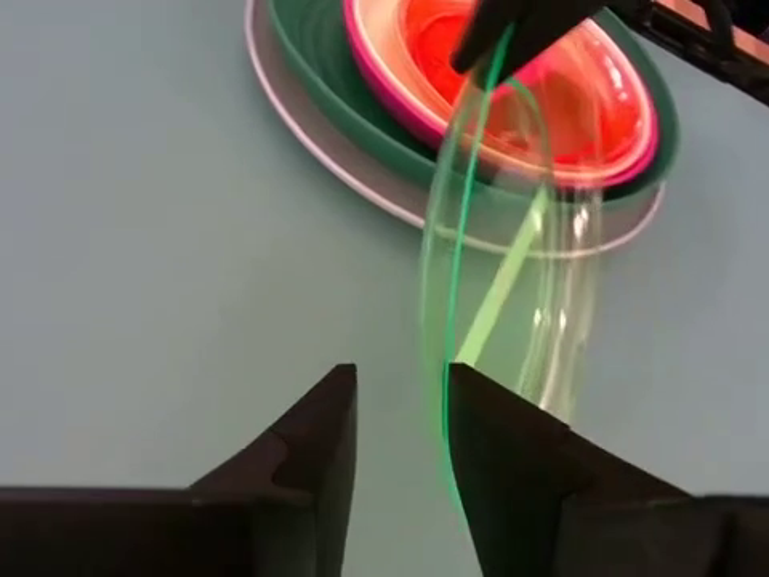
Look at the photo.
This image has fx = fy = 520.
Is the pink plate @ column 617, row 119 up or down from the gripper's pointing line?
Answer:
The gripper should go up.
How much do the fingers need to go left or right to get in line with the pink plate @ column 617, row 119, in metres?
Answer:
Something like 0.139 m to the right.
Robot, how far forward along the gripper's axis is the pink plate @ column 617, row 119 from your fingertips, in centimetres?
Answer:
Estimated 21.0 cm.
